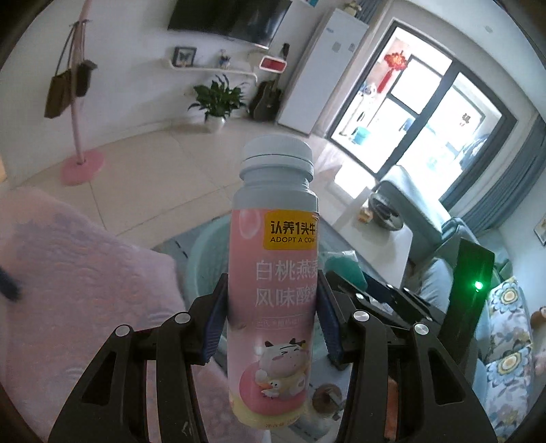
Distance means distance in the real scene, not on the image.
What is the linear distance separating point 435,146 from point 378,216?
291.1 centimetres

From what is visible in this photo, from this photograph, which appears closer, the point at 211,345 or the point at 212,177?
the point at 211,345

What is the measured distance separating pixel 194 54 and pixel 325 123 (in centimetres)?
197.3

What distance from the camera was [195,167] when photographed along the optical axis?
4.487ft

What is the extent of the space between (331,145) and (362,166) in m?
0.540

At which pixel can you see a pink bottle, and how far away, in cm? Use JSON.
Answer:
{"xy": [273, 290], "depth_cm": 8.7}

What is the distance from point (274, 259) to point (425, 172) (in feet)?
12.482

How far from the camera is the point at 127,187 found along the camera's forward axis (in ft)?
3.404

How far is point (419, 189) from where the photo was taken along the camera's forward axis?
1719mm

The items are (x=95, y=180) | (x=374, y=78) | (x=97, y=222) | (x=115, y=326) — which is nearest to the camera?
(x=115, y=326)

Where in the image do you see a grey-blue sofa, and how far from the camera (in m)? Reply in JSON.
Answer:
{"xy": [409, 204], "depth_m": 1.389}

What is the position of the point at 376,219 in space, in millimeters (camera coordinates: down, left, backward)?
(-35, -547, -1014)

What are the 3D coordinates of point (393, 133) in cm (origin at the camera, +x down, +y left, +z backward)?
(-170.1, -222.3, -311.9)

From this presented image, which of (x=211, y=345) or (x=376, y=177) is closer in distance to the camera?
(x=211, y=345)

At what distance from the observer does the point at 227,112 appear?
5.321ft

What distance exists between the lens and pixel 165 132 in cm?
150.7

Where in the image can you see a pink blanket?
[85,290]

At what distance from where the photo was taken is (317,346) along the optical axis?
27.1 centimetres

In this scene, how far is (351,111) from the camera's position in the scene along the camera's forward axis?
2.885 meters

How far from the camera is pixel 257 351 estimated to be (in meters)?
0.083
